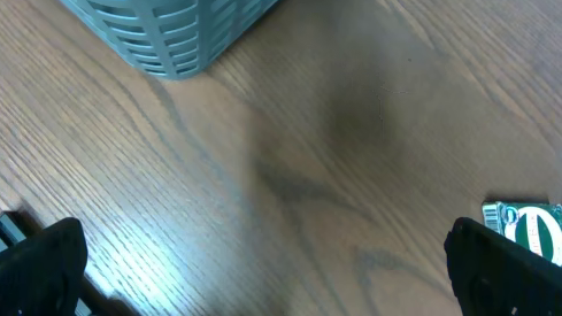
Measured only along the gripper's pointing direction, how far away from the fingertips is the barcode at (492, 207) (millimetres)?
The fingertips would draw level with the barcode at (492, 207) after a forward move of 194 mm.
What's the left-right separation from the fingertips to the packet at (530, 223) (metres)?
The TCP must translate sideways to align with the packet at (530, 223), by 0.237 m right.
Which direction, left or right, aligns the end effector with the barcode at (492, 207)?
The lateral correction needed for the barcode at (492, 207) is to the right.
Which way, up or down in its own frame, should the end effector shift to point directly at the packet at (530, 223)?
In gripper coordinates, pointing straight at the packet at (530, 223) requires the gripper to move down.
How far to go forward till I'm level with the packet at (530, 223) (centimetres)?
The forward distance from the fingertips along the tool axis to the packet at (530, 223) is 18.0 cm.
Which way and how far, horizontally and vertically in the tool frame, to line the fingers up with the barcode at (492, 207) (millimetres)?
The in-plane displacement from the gripper axis to the barcode at (492, 207) amounts to 209 mm right and 156 mm down.
